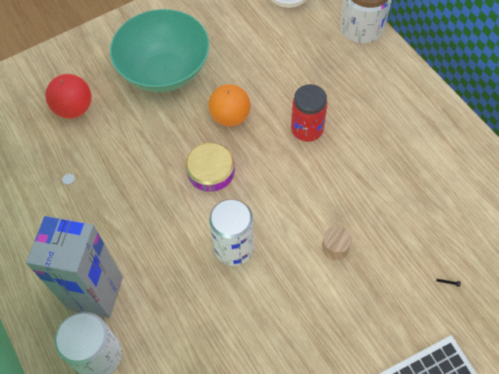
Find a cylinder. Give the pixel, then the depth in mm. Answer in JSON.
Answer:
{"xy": [336, 243], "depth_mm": 1030}

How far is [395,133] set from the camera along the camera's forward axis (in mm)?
1168

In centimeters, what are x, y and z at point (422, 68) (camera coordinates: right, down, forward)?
(33.4, -23.0, 123.7)

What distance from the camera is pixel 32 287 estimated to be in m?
1.044

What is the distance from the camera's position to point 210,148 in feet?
3.678

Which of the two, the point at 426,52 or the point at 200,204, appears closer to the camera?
the point at 200,204

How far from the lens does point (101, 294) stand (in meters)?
0.954

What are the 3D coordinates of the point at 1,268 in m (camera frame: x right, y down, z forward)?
(-0.411, 0.135, 1.061)

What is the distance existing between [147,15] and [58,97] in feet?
0.801

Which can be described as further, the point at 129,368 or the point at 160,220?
the point at 160,220

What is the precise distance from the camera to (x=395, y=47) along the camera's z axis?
1263 millimetres

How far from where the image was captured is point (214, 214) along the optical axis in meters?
0.963

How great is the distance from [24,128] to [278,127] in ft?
1.554

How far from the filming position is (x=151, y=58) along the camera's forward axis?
125.8 centimetres

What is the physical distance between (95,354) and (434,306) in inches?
20.64

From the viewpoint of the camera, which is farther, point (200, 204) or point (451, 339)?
point (200, 204)

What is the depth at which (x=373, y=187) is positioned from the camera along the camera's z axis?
1.117m

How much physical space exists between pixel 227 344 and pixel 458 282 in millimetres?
380
